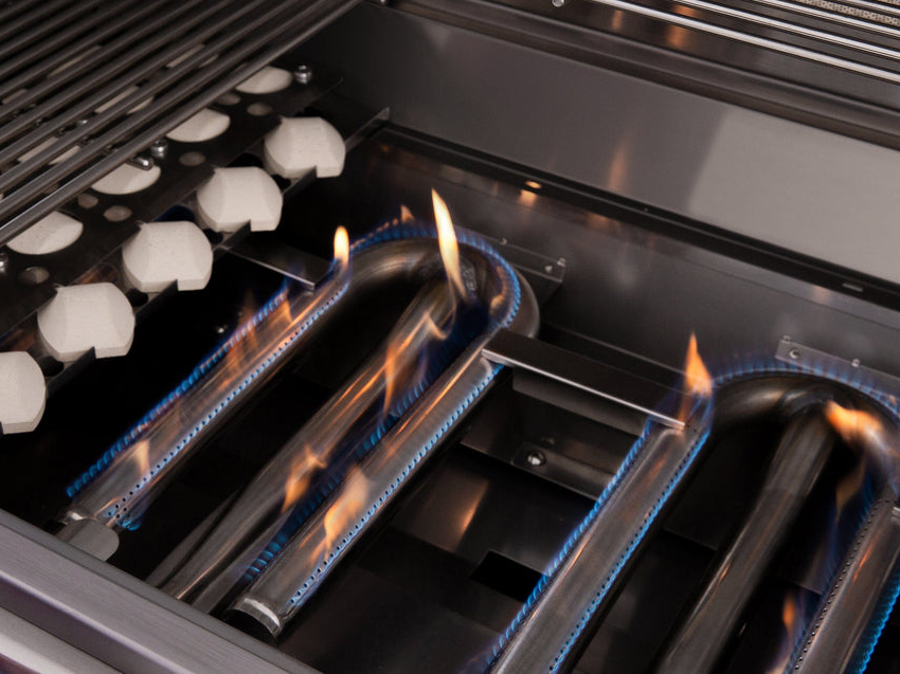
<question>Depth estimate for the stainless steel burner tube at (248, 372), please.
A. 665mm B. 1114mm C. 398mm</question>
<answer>B</answer>
